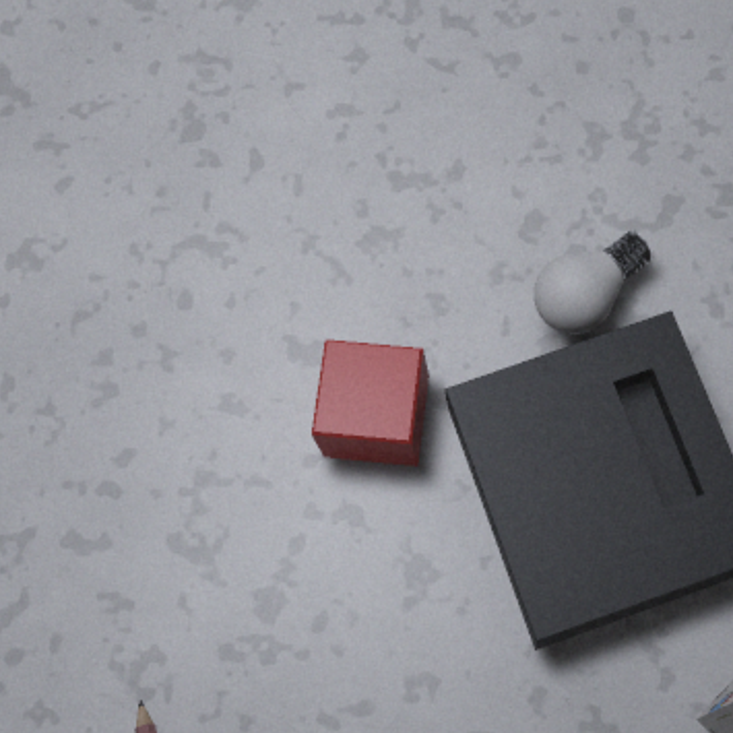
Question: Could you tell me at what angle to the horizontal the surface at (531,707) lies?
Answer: 0 degrees

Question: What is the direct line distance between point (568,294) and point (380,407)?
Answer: 7.7 centimeters

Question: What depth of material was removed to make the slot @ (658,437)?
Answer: 1.3 centimeters

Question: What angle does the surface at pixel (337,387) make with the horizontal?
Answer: 0 degrees

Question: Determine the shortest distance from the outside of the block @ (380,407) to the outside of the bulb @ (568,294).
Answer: 4.4 centimeters

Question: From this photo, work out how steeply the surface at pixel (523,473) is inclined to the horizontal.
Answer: 0 degrees

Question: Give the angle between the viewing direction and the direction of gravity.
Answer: 18 degrees

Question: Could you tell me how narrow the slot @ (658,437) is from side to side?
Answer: 1.5 centimeters

